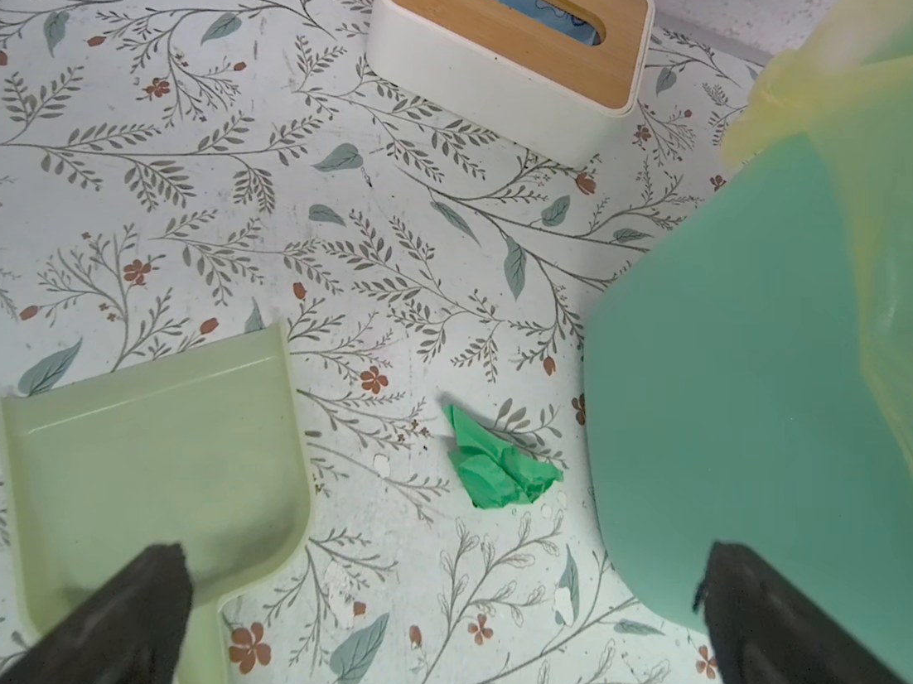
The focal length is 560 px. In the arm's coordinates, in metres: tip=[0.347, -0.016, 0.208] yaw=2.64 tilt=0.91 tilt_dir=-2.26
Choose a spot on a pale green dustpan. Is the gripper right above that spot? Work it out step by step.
Pale green dustpan: pixel (147, 454)
Spot straight below the gripper: (343, 550)
Error right in the image ≈ -0.096 m
Error up in the image ≈ 0.041 m
Image right, in the arm's axes = (cos(yaw), sin(yaw)) = (cos(2.64), sin(2.64)) = (-0.877, 0.481)
Image up, in the arm's axes = (-sin(yaw), cos(yaw)) = (-0.481, -0.877)
Move = error right × image right + error up × image up = -0.096 × (-0.877, 0.481) + 0.041 × (-0.481, -0.877) = (0.064, -0.082) m
Goal = tip + move = (0.347, -0.016) + (0.064, -0.082) = (0.411, -0.098) m
Distance to move = √(0.064² + (-0.082)²) = 0.104 m
Lined up (within 0.02 m)? 0.104 ≥ 0.02, so no
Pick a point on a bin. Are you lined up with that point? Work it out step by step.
Bin: pixel (731, 410)
Spot straight below the gripper: (343, 550)
Error right in the image ≈ 0.131 m
Error up in the image ≈ 0.044 m
Image right, in the arm's axes = (cos(yaw), sin(yaw)) = (cos(2.64), sin(2.64)) = (-0.877, 0.481)
Image up, in the arm's axes = (-sin(yaw), cos(yaw)) = (-0.481, -0.877)
Move = error right × image right + error up × image up = 0.131 × (-0.877, 0.481) + 0.044 × (-0.481, -0.877) = (-0.136, 0.024) m
Goal = tip + move = (0.347, -0.016) + (-0.136, 0.024) = (0.211, 0.008) m
Distance to move = √((-0.136)² + 0.024²) = 0.138 m
Lined up (within 0.02 m)? 0.138 ≥ 0.02, so no
